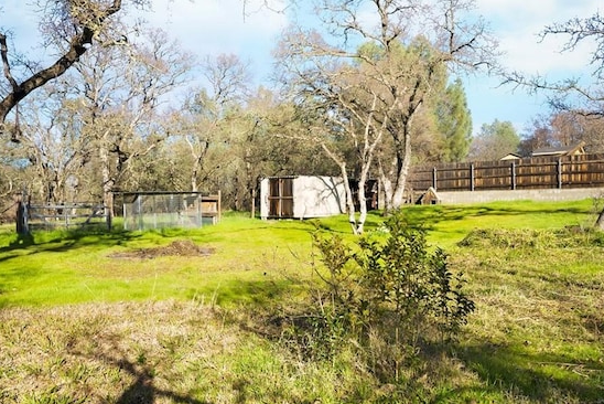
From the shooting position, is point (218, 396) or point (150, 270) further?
point (150, 270)

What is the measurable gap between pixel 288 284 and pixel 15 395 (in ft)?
14.2

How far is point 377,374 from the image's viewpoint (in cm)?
372

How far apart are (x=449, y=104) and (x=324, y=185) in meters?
19.8

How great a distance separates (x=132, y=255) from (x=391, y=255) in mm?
8828

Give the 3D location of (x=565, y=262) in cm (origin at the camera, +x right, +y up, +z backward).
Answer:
(492, -112, -870)

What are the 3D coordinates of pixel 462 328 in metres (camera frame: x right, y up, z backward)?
(1.61, -1.27, -4.70)

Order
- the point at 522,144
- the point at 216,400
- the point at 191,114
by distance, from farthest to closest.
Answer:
1. the point at 522,144
2. the point at 191,114
3. the point at 216,400

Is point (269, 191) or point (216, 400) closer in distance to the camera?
point (216, 400)

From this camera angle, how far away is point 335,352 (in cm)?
399

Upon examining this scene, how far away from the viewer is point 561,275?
7505 millimetres

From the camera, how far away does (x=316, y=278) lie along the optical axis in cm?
745

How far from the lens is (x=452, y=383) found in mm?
3409

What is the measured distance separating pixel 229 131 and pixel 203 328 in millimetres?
30059

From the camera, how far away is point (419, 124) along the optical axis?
1201 inches

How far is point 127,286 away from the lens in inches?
298

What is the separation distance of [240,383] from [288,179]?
20.0 meters

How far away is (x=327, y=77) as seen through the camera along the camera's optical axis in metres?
17.9

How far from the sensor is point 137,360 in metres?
4.31

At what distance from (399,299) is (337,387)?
0.98 m

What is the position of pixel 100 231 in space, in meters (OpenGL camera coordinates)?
(-7.64, -1.11, -17.84)

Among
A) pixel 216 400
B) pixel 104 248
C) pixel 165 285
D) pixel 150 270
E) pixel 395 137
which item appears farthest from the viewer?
pixel 395 137
